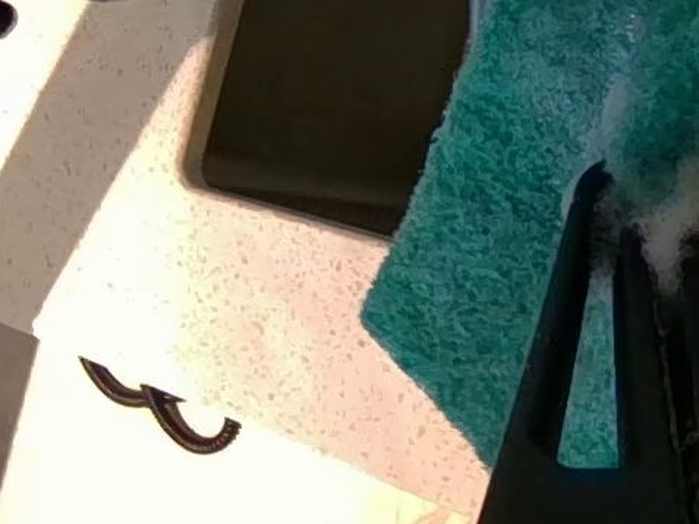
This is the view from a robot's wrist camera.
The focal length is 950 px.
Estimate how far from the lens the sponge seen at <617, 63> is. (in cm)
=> approx. 11 cm
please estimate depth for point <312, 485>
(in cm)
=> approx. 143 cm
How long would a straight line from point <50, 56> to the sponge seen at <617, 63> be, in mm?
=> approx. 498 mm
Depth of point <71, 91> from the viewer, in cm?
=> approx. 55 cm
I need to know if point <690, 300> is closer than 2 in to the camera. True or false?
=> false
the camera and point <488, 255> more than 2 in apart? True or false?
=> true
